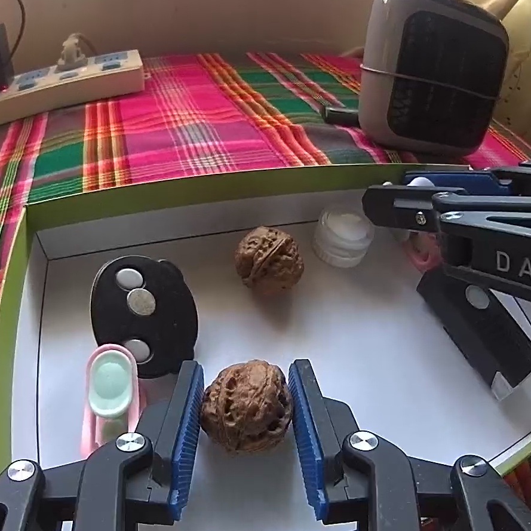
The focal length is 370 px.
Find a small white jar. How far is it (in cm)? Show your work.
Pixel: (343, 236)
Edge pixels: (317, 224), (367, 249)
Size in the image = sqrt((367 - 317)**2 + (249 - 224)**2) = 56 px
Actual size ~ 2.6 cm
Depth = focal length * actual size / size in the image = 370 * 2.6 / 56 = 17.2 cm
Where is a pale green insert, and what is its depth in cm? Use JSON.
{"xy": [111, 397], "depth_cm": 10.0}
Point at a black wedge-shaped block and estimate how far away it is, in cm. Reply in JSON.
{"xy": [481, 331], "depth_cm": 12.5}
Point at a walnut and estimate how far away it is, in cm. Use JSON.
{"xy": [246, 404], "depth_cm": 9.8}
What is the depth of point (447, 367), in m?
0.138
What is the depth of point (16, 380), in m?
0.103
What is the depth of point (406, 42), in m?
0.188
